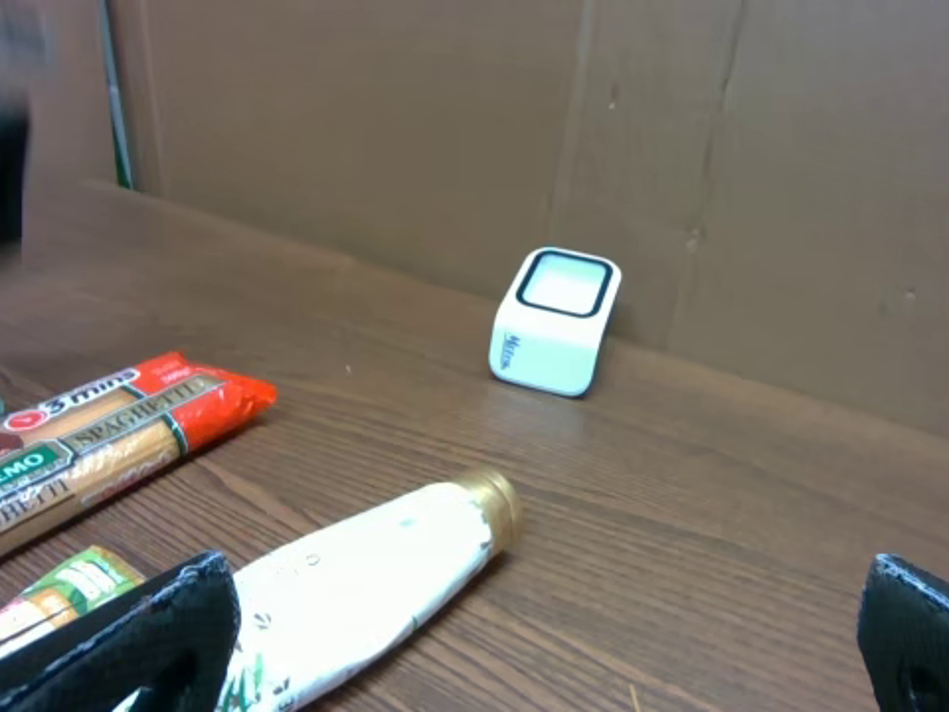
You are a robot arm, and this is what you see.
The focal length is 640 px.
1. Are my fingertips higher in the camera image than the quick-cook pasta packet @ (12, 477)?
No.
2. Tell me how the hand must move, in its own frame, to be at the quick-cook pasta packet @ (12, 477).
Shift 26.6 cm left, 11.6 cm down and 18.8 cm forward.
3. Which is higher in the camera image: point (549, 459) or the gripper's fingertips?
Point (549, 459) is higher in the camera image.
